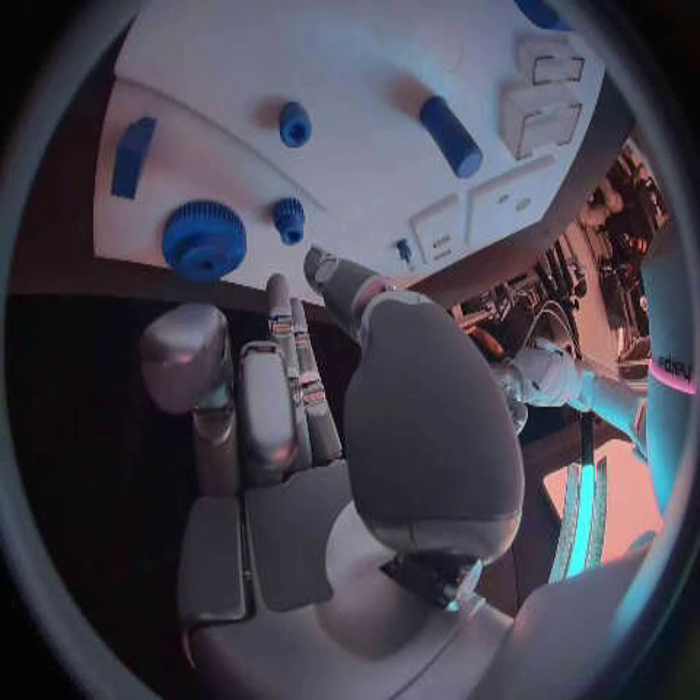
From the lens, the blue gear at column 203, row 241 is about 10 centimeters away.
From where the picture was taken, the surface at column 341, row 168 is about 10 centimeters away.
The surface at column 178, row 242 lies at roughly 9 centimeters from the camera.
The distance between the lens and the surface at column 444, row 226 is 18 centimeters.
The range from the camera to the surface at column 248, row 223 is 12 centimeters.
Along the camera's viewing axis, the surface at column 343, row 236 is 17 centimeters out.
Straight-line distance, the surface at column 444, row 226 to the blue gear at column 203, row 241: 22 centimeters.
